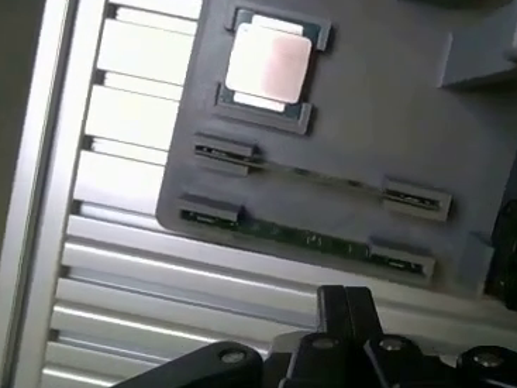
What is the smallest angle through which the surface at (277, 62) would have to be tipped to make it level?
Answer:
0°.
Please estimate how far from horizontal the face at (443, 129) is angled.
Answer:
1°.
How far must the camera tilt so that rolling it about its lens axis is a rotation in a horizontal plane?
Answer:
10°.
